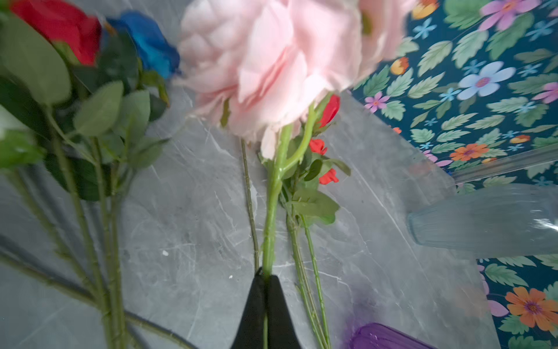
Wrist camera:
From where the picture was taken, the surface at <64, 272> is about 14.5 cm away.
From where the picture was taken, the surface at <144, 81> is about 18.7 cm away.
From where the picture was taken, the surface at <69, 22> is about 14.9 cm away.
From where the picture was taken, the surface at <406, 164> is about 51.5 cm away.
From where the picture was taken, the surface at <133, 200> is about 18.1 cm away.
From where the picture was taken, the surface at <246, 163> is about 25.6 cm away.
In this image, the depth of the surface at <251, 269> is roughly 21.8 cm.
